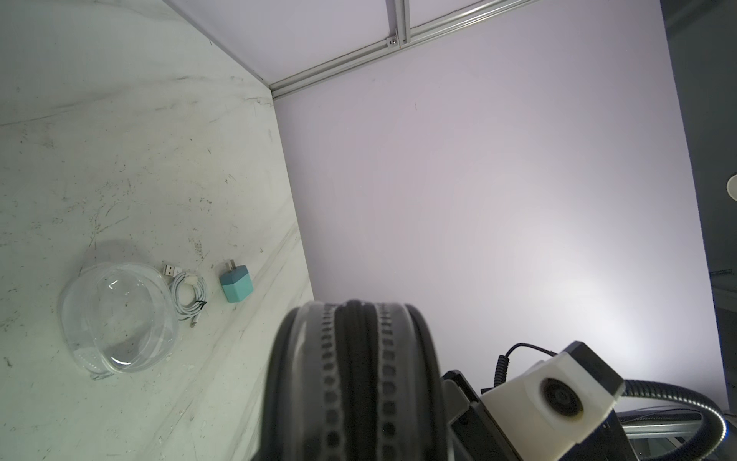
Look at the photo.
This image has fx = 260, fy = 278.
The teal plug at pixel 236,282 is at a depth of 41.8 centimetres.
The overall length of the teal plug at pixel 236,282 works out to 6.1 centimetres.
